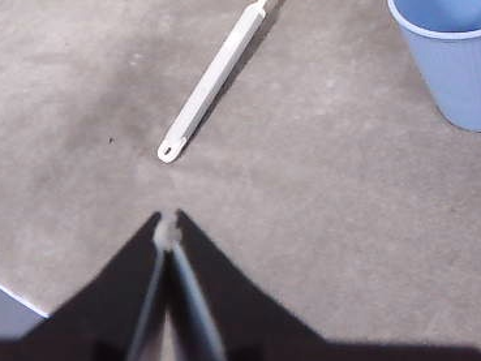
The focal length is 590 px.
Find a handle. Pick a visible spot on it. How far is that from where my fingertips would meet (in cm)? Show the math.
Where the fingertips would meet: at (168, 226), depth ≈ 13.4 cm
Handle: at (189, 117), depth ≈ 48.3 cm
Ahead = object depth - fingertip depth = 48.3 - 13.4 = 34.9 cm
Right of the fingertips ≈ 1.7 cm
Down from the fingertips ≈ -2.2 cm
Total distance = √(ahead² + right² + down²) = √(34.9² + 1.7² + (-2.2)²) = 35.0 cm
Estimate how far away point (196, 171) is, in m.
0.463
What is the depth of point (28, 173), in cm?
55.3
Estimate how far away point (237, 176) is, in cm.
44.1
